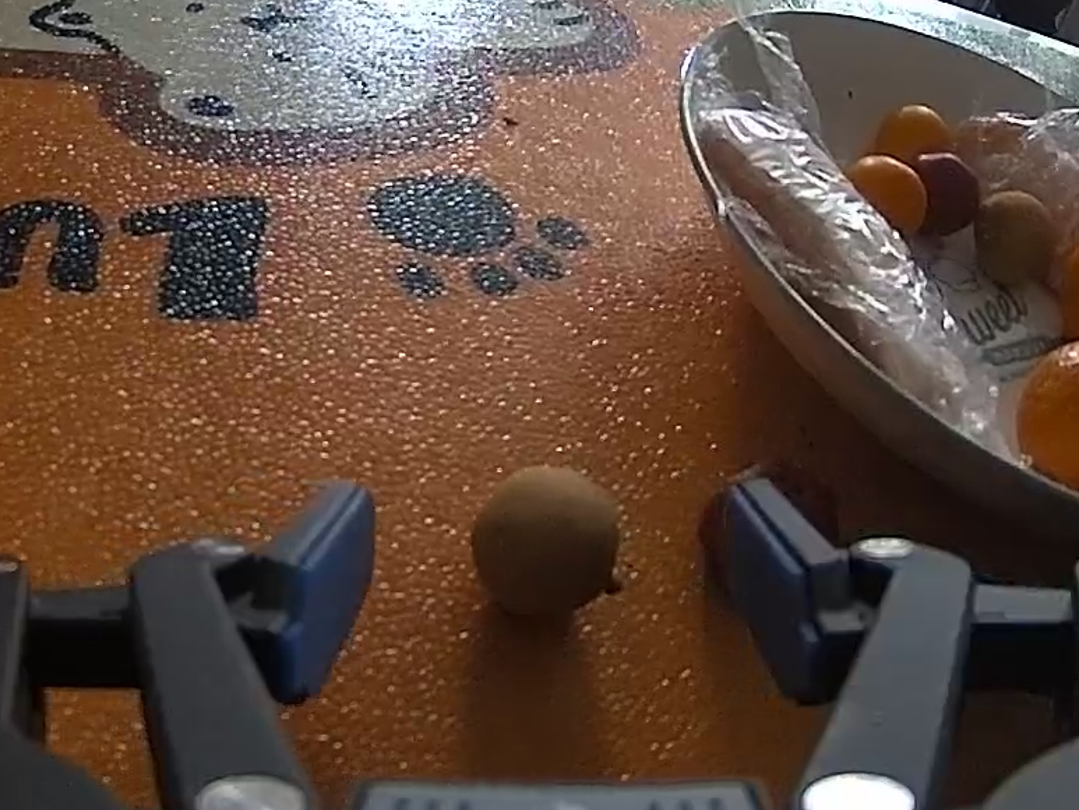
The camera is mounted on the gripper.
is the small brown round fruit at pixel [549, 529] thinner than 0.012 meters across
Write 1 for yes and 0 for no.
0
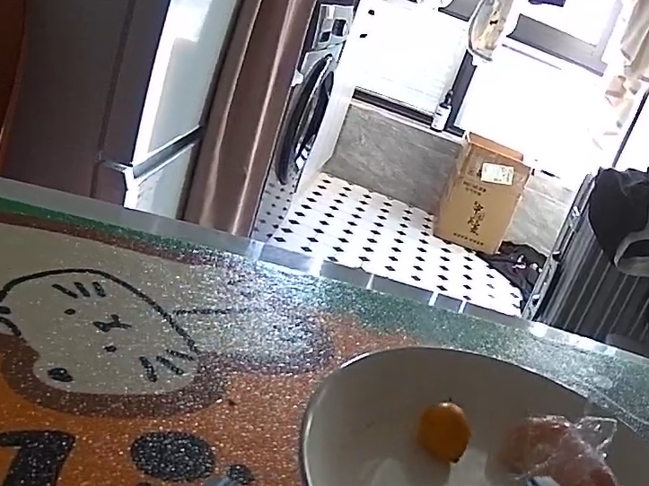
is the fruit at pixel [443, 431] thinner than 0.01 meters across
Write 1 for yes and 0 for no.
0
